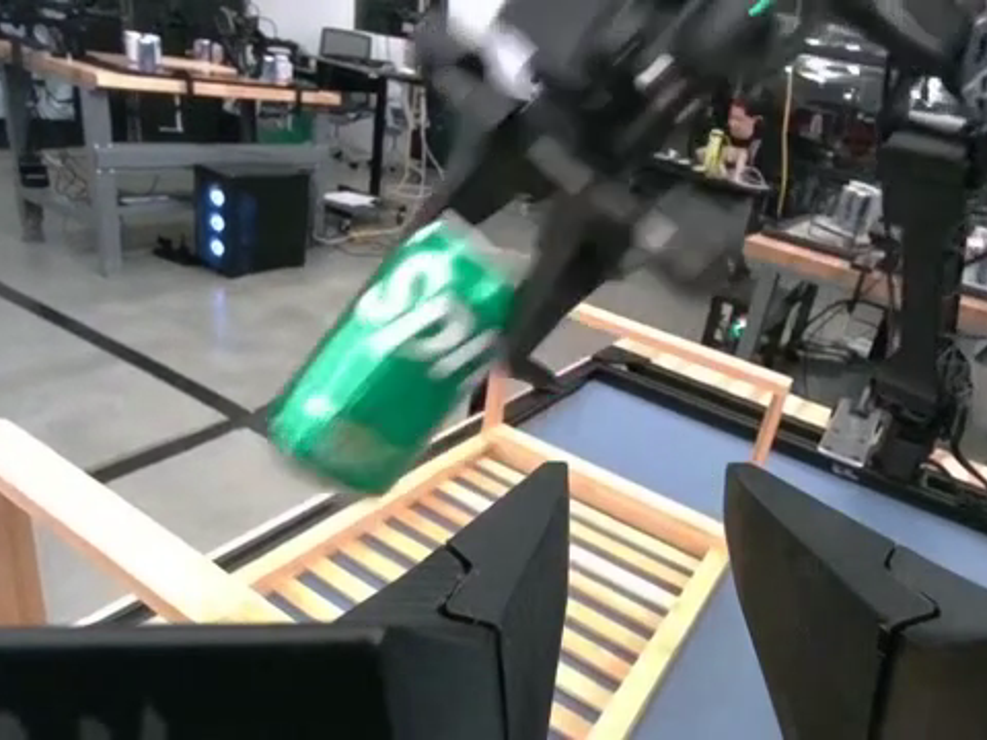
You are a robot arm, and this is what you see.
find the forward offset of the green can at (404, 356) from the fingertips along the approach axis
0.153m.
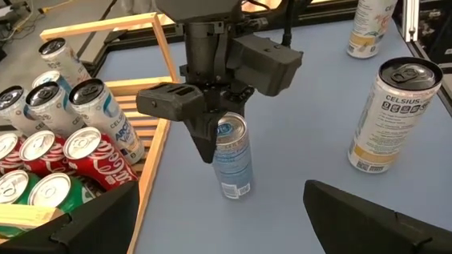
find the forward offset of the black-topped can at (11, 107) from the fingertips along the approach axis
0.270m.
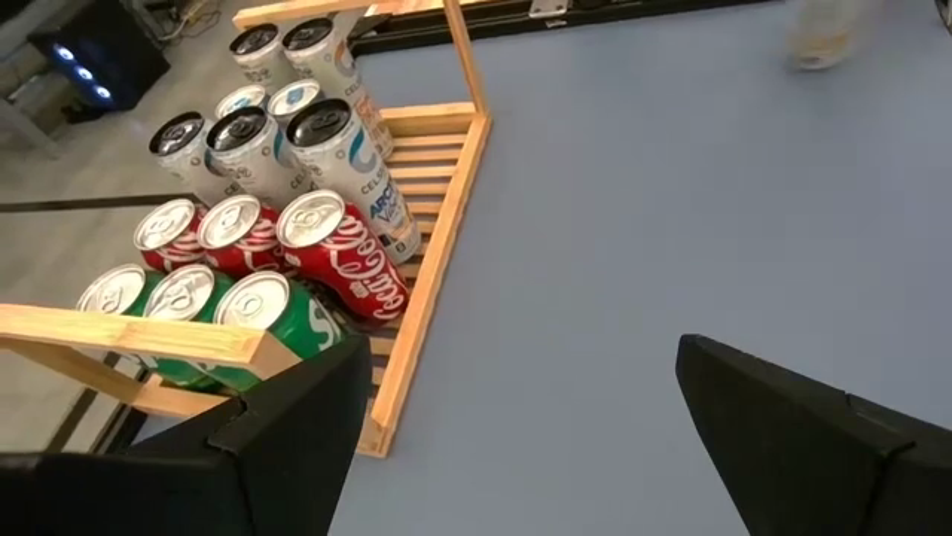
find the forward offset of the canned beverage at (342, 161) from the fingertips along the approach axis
0.255m.
